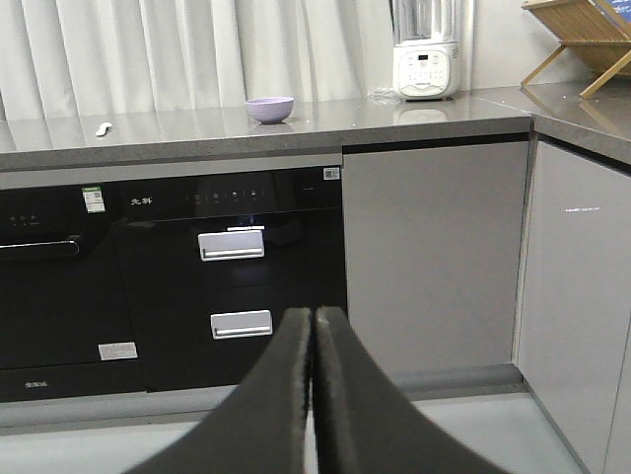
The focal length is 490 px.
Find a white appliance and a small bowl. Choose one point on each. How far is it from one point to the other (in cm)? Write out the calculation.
White appliance: pixel (426, 69), depth ≈ 146.6 cm
Small bowl: pixel (268, 109), depth ≈ 126.3 cm
Difference in the image plane ≈ 48.0 cm
Depth difference = 146.6 - 126.3 = 20.3 cm
Distance = sqrt(difference in the image plane^2 + depth difference^2) = sqrt(48.0^2 + 20.3^2) = 52.1 cm
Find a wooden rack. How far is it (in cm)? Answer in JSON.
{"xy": [588, 27], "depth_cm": 137.9}
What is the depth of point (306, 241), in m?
1.271
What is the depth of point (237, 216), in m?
1.240
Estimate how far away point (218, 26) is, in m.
1.654
